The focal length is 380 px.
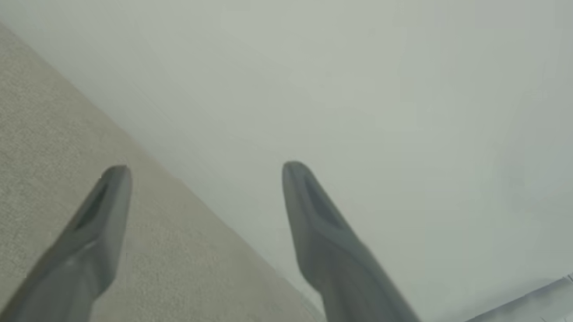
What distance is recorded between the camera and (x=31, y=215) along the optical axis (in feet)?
0.758

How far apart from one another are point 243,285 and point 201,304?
0.115 meters

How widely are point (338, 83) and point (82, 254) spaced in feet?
2.098

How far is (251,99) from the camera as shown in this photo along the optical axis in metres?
0.651

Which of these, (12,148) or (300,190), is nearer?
(300,190)

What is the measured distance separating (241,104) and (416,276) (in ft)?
2.301

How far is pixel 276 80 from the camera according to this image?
0.643 m

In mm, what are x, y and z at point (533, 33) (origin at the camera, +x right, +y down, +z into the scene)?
(433, -227, 727)

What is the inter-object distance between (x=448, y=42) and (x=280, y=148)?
340 mm

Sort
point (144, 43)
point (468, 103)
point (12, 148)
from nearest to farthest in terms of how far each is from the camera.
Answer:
1. point (12, 148)
2. point (144, 43)
3. point (468, 103)

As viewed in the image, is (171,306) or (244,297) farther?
(244,297)

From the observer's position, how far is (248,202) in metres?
0.776

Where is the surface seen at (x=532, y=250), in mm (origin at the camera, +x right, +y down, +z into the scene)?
(643, 237, 1110)

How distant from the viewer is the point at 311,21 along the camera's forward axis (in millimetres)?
604

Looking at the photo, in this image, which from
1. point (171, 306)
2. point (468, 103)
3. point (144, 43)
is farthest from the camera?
point (468, 103)

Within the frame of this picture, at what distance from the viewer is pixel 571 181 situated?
0.989 metres

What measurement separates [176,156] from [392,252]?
0.592 meters

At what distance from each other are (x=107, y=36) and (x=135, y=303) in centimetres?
41.5

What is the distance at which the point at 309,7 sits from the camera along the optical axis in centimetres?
59.1

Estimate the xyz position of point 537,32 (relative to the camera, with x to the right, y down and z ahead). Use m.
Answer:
(0.441, -0.229, 0.729)

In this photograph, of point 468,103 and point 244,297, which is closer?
point 244,297

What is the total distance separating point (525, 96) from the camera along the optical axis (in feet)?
2.640

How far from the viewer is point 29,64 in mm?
332
